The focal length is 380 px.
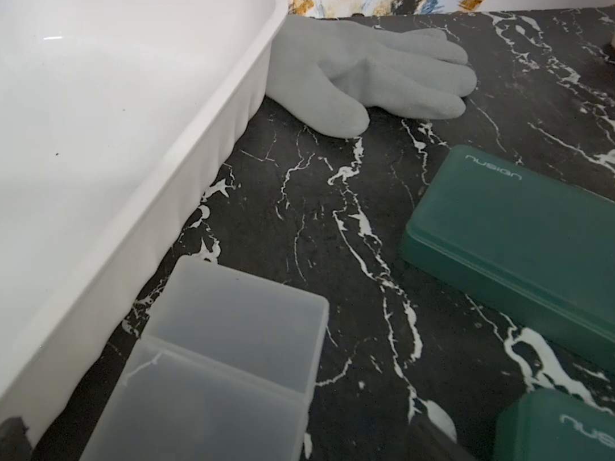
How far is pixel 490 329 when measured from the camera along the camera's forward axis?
0.199 m

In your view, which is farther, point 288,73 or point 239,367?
point 288,73

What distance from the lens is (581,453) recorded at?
0.146 metres

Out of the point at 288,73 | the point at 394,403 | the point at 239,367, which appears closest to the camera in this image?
the point at 239,367

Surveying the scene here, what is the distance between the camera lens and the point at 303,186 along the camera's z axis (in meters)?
0.240

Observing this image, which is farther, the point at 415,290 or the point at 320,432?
the point at 415,290

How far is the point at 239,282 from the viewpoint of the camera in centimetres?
16.5

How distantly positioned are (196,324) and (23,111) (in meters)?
0.227

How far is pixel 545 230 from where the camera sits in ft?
0.671

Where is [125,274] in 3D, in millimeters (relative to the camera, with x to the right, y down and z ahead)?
(-75, 17, 144)

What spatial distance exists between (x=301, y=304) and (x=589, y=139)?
237 millimetres

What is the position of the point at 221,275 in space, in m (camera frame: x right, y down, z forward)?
(-0.039, 0.019, 0.166)

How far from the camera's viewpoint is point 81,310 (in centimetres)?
11.9

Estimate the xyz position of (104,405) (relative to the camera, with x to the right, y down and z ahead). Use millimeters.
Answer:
(-85, 69, 146)

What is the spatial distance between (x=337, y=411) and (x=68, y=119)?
0.819 feet

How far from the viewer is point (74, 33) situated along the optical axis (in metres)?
0.295

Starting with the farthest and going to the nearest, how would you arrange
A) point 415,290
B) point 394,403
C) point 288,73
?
point 288,73 → point 415,290 → point 394,403

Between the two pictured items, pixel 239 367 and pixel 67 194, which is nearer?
pixel 239 367

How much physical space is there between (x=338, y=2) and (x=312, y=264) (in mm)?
312

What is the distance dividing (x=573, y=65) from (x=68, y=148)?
388mm

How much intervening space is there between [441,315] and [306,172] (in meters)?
0.107

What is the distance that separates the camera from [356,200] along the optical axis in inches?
9.36

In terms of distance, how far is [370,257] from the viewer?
214 mm
